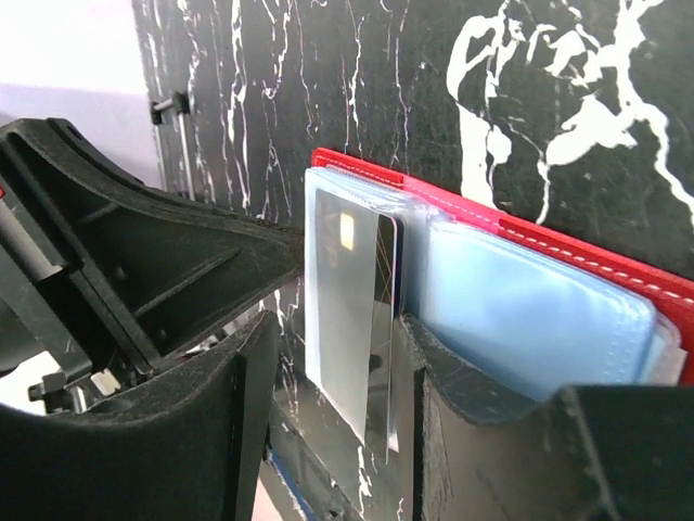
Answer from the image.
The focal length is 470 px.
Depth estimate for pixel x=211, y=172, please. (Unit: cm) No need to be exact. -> 37
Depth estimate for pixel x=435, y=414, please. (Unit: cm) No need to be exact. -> 7
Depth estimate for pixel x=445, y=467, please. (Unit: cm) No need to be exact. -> 6
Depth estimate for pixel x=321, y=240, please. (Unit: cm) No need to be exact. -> 17
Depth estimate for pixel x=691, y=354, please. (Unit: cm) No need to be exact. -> 8
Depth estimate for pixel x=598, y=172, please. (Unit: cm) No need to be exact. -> 9
